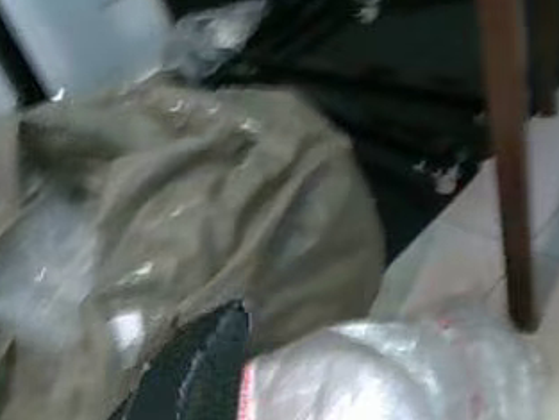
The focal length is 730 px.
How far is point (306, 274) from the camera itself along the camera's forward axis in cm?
89.1

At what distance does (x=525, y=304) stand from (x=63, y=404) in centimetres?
59.7

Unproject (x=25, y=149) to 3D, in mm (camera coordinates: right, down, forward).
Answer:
(-309, -74, 941)

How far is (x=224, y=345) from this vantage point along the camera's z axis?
0.106 meters

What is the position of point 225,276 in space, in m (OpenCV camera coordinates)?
(-0.056, 0.073, 0.806)

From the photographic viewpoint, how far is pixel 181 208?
34.27 inches

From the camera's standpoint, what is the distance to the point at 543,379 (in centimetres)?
97.4

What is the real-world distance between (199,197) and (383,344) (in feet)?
0.906

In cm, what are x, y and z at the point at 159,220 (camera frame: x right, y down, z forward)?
(-13.5, 1.3, 86.2)

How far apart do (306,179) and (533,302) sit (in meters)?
0.367

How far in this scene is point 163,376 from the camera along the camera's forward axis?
0.091 metres

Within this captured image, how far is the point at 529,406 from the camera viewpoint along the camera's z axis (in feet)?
2.923

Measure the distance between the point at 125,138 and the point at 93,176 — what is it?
7.4 cm

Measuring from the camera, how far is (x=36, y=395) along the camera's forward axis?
0.788 metres

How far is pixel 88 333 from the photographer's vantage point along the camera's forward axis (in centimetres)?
79.1

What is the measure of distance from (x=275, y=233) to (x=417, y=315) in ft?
1.190

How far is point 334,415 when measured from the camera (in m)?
0.693
